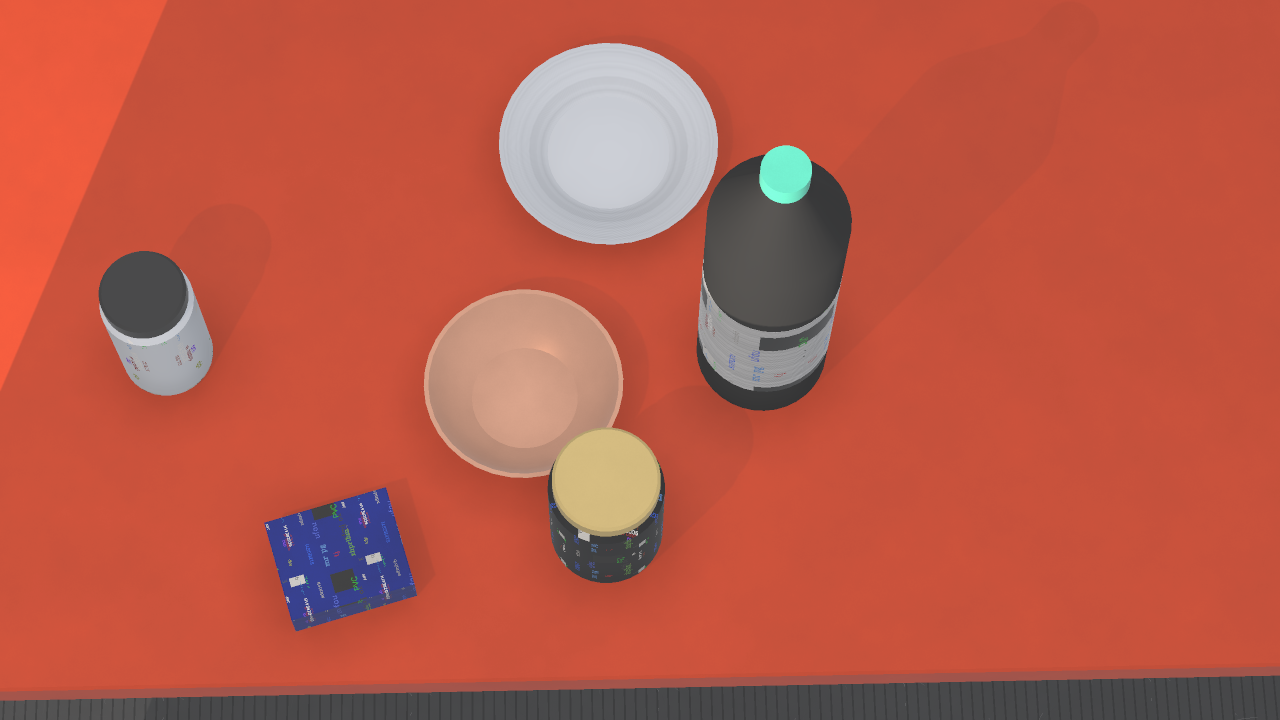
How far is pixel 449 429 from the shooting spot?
78.17 inches

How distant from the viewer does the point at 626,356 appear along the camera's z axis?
2.030 metres

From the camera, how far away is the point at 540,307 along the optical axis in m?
2.014

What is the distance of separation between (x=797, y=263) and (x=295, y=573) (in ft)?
1.331

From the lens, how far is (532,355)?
2.025 metres

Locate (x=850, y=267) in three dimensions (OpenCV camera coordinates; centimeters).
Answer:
(14.4, -6.3, 205.3)

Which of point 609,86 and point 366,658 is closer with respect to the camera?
point 366,658

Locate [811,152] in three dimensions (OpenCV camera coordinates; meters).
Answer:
(0.119, -0.144, 2.081)

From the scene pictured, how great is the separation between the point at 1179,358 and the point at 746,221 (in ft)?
1.329

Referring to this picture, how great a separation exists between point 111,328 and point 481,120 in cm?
31.8

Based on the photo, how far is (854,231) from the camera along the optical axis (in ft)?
6.765

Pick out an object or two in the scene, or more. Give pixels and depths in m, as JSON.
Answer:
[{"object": "jar", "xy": [606, 505], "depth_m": 1.871}, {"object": "bottle", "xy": [771, 278], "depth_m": 1.794}]

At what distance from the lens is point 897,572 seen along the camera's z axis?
6.501 ft

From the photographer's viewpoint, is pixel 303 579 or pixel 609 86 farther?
pixel 609 86

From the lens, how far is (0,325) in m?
2.034

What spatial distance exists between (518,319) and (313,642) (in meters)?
0.256

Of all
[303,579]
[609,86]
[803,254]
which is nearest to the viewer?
[803,254]

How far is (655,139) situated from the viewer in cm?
207.9
